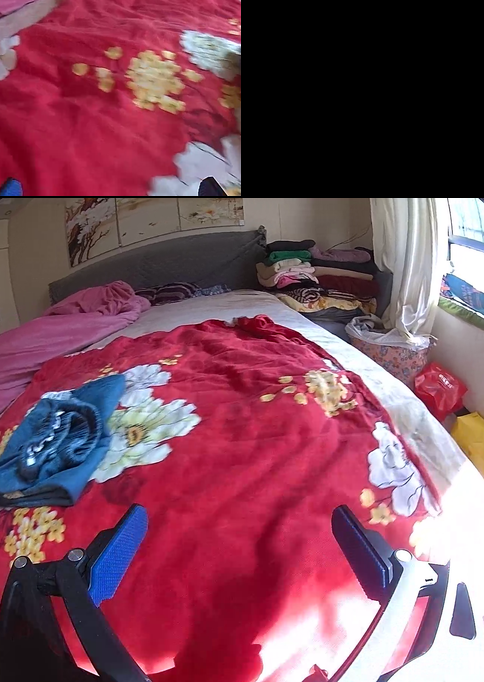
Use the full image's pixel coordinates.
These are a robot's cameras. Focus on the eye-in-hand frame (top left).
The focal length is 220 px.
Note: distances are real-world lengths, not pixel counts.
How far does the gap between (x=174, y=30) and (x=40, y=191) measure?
0.27 meters

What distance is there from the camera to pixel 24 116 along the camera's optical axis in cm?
19.0

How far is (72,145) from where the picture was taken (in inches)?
6.83

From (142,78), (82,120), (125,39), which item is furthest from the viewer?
(125,39)

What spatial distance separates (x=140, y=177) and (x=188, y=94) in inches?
4.33

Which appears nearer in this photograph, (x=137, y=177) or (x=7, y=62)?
(x=137, y=177)

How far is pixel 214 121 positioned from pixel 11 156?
0.19 meters

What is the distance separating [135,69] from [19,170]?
0.532 ft

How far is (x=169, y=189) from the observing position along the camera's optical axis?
0.15 m

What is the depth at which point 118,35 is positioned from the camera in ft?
0.90

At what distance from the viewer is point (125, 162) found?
0.17 metres

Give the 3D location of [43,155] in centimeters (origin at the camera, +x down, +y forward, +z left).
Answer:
(4.4, 16.0, 6.0)

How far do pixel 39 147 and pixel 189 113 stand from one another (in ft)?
0.47

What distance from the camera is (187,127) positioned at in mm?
196

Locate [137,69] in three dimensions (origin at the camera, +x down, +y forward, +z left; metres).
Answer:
(-0.032, 0.248, -0.019)

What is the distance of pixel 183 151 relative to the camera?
0.18 m

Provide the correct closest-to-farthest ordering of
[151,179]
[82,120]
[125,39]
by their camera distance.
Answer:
1. [151,179]
2. [82,120]
3. [125,39]

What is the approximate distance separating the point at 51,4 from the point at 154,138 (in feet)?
1.37

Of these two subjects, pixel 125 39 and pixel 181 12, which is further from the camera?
pixel 181 12

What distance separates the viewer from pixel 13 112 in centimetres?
19.3

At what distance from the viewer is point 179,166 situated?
0.17 meters

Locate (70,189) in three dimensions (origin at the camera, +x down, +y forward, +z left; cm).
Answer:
(6.5, 14.3, 3.6)

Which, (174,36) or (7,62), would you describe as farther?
(174,36)
